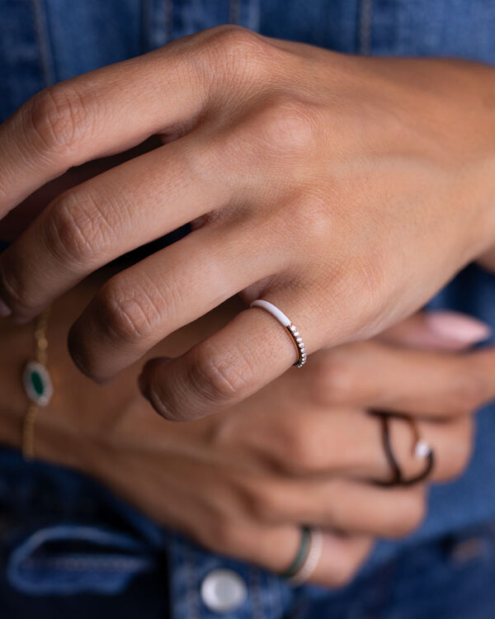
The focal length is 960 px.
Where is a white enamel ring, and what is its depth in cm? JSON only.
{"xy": [286, 327], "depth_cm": 20.3}
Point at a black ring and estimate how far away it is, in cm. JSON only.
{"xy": [391, 455], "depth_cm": 26.6}
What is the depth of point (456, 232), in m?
0.23
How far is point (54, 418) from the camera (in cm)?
26.9
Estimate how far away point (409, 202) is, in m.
0.22
